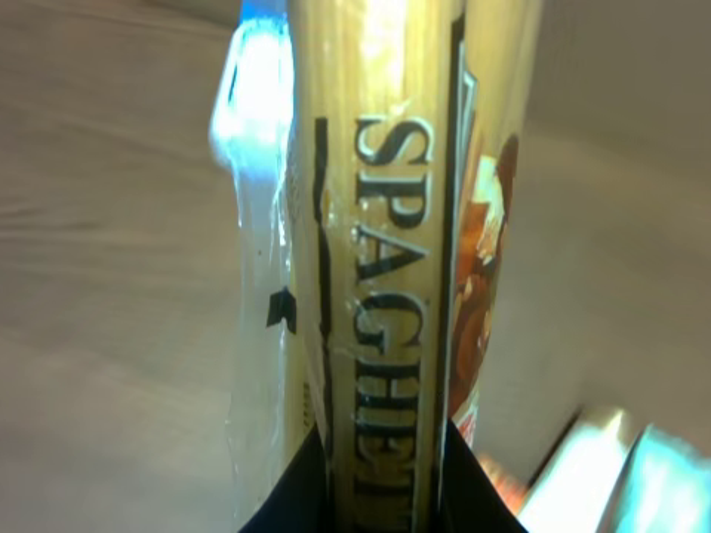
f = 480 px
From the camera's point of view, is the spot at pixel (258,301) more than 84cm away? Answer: No.
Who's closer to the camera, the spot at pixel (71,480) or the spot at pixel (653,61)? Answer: The spot at pixel (71,480).
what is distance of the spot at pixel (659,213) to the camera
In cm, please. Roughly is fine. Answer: About 51cm.
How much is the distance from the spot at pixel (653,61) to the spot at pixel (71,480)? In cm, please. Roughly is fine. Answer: About 76cm.
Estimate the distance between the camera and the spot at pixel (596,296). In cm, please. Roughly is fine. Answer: About 48cm.
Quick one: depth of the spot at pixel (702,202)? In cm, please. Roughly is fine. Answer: About 52cm.
